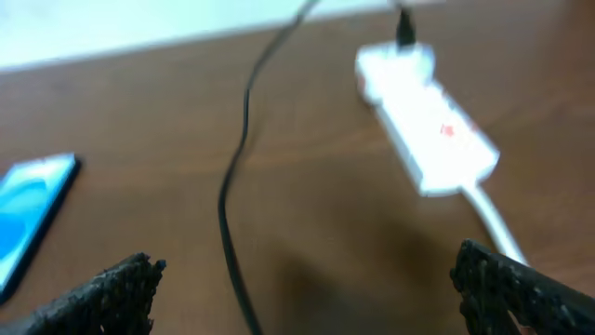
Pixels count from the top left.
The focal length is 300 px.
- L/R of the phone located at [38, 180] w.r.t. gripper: left
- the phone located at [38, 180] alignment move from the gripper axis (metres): 0.26 left, then 0.07 down
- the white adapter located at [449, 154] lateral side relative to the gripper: right
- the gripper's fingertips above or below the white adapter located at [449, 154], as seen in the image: below
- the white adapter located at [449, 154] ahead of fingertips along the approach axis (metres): 0.15
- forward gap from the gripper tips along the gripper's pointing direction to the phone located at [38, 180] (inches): 8
